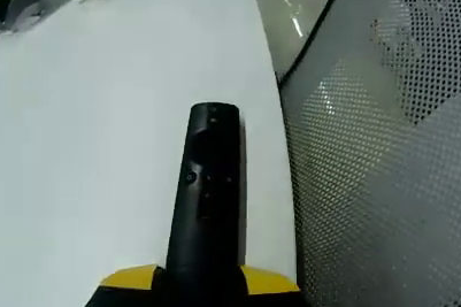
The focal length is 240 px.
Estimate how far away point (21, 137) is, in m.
0.184
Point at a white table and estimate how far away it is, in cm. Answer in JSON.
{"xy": [27, 173], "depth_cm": 16.1}
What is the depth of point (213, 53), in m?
0.255
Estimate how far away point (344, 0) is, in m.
0.153
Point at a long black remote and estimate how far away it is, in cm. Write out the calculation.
Pixel: (207, 207)
Endpoints: (174, 210), (240, 220)
Size in pixels = sqrt((240 - 174)**2 + (220 - 210)**2) = 67 px
Real size ~ 3.5 cm
Distance = focal length * real size / size in pixels = 240 * 3.5 / 67 = 12.5 cm
